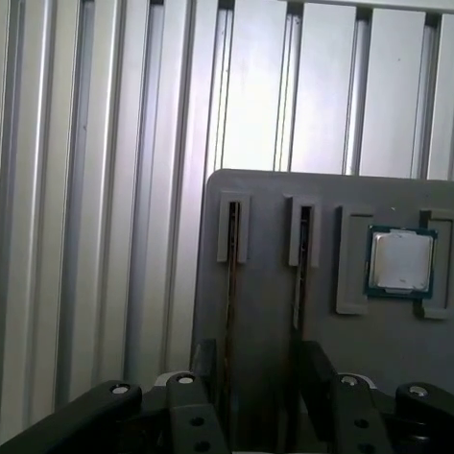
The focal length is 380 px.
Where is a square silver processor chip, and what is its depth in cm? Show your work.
Location: (400, 256)
Edges: (398, 292), (403, 229)
Size in pixels = √((403 − 398)² + (292 − 229)²) = 63 px
Actual size ≈ 3.3 cm
Distance from the camera = focal length × actual size ÷ size in pixels = 380 × 3.3 ÷ 63 = 19.9 cm
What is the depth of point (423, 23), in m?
0.211
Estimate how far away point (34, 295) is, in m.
0.221
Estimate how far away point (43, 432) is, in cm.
8.5
